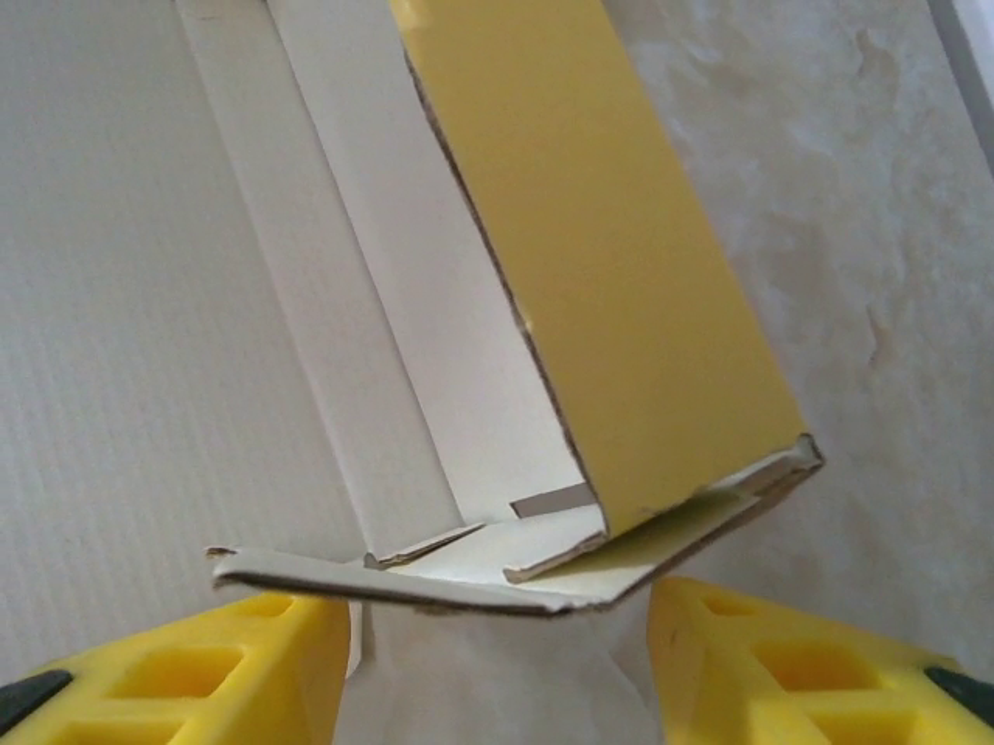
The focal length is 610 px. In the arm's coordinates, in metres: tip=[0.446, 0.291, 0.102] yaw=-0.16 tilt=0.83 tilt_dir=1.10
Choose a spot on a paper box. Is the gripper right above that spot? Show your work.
Paper box: pixel (668, 391)
Where the gripper would land: (401, 598)
Gap right in the picture ≈ 0.004 m
Gap up in the picture ≈ 0.023 m
Picture right, in the arm's axes = (cos(yaw), sin(yaw)) = (cos(-0.16), sin(-0.16)) = (0.987, -0.159)
Picture up, in the arm's axes = (-sin(yaw), cos(yaw)) = (0.159, 0.987)
Move = gap right · picture right + gap up · picture up = 0.004 · (0.987, -0.159) + 0.023 · (0.159, 0.987) = (0.008, 0.022) m
Target = tip + move = (0.446, 0.291) + (0.008, 0.022) = (0.454, 0.313) m
Length of the move = √(0.008² + 0.022²) = 0.023 m
Lined up (within 0.02 m)? 0.023 ≥ 0.02, so no
